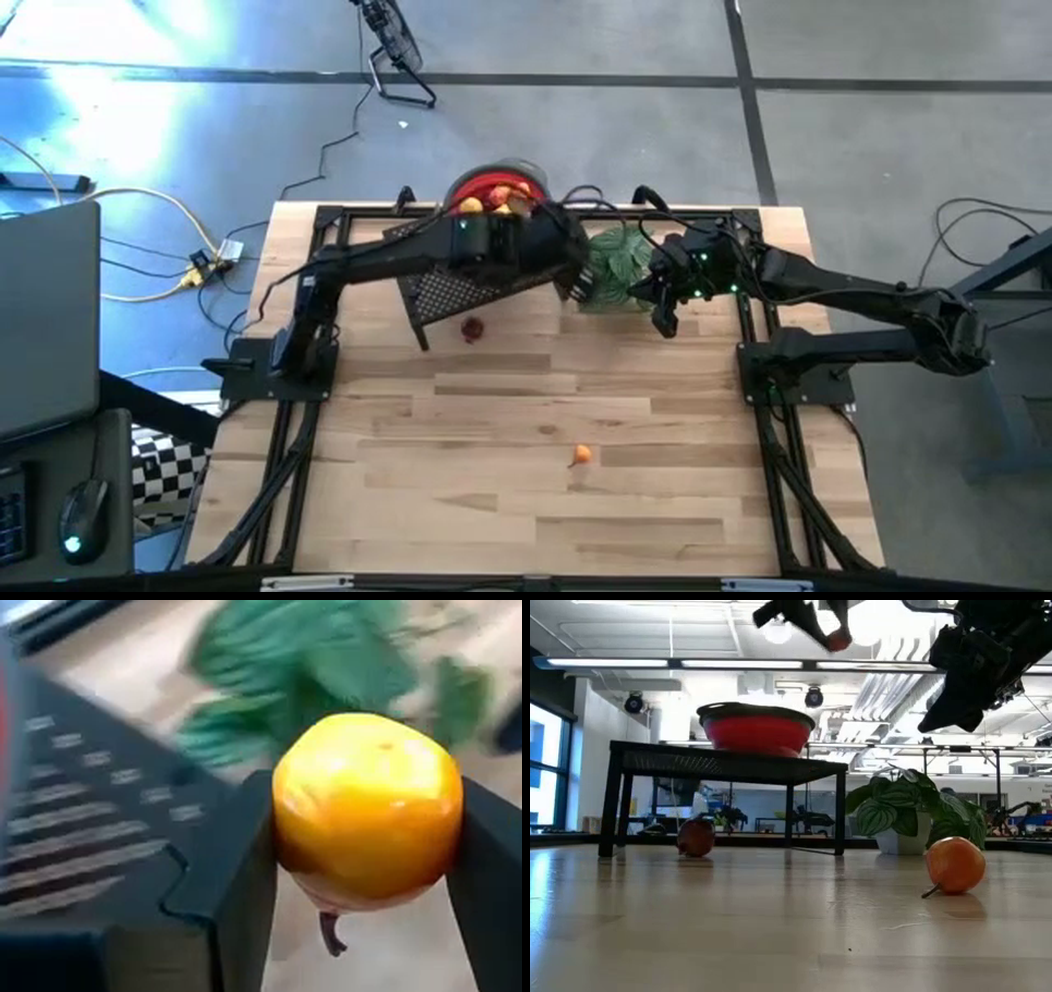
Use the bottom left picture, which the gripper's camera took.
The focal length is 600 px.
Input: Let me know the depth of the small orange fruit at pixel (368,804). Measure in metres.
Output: Approximately 0.083 m.
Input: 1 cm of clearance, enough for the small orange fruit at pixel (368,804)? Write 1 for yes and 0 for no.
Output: 0
